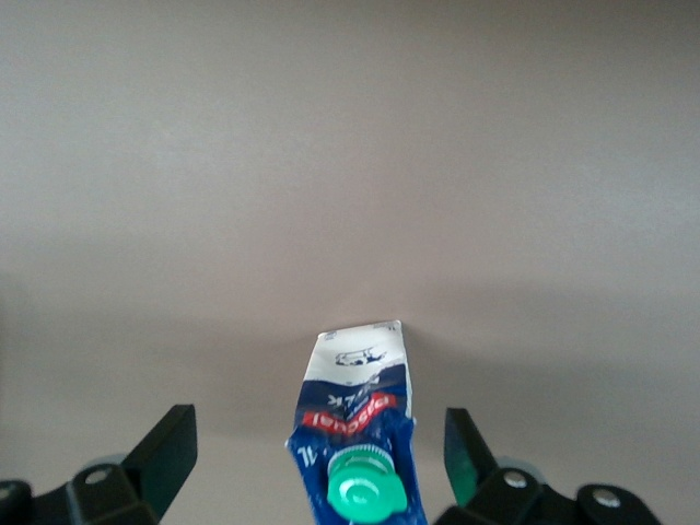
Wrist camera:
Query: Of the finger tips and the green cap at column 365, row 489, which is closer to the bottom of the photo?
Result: the green cap at column 365, row 489
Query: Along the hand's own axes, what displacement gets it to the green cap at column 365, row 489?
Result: right 17 mm, down 42 mm, forward 17 mm
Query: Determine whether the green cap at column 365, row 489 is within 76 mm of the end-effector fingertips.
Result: yes
